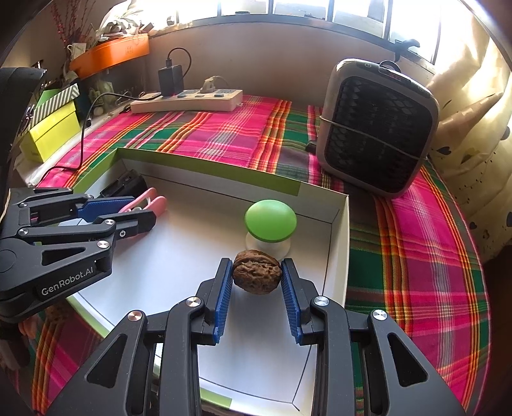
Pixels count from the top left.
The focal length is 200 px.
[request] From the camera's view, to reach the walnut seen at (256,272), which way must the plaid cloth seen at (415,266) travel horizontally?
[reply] left
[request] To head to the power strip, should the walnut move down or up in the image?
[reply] up
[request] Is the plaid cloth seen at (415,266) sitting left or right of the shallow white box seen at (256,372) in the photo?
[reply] right
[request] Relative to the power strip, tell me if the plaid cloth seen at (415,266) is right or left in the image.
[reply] right
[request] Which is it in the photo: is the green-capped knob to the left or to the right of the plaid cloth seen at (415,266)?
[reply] left
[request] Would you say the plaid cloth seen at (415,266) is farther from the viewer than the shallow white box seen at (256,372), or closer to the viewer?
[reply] farther
